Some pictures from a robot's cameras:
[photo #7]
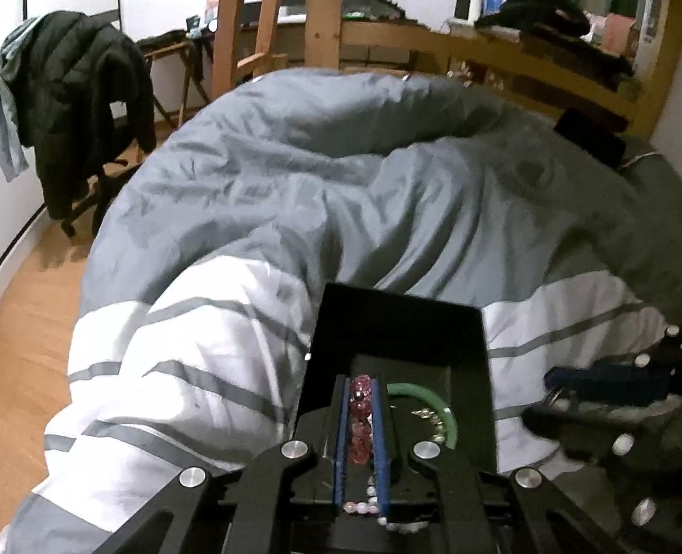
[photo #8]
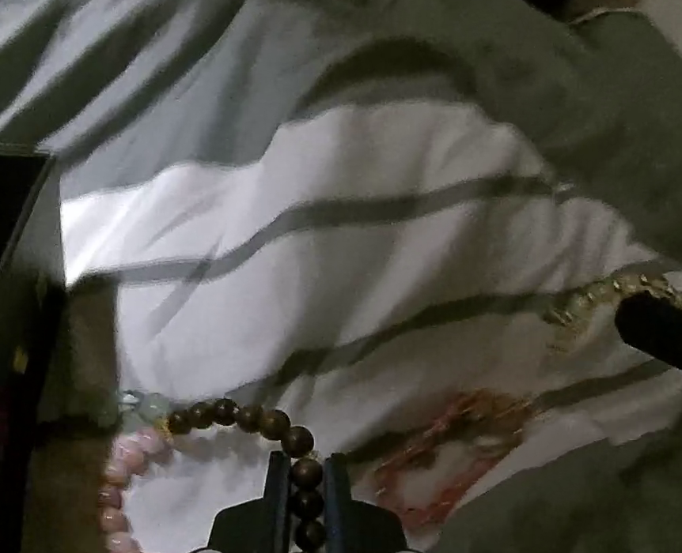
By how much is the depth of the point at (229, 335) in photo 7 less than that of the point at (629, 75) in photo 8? 32.9 centimeters
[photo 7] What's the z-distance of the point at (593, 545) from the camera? 3.2 centimeters
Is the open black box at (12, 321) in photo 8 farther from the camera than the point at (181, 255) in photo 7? no
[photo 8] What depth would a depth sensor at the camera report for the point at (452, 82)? 26.3 centimeters
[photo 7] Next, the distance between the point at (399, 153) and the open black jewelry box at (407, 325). 27.6 centimeters
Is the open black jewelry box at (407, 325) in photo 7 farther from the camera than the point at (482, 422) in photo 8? yes
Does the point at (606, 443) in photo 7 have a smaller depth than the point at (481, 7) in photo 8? yes
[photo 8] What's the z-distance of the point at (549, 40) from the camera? 41.5 centimeters
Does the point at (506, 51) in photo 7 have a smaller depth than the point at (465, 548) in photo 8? no
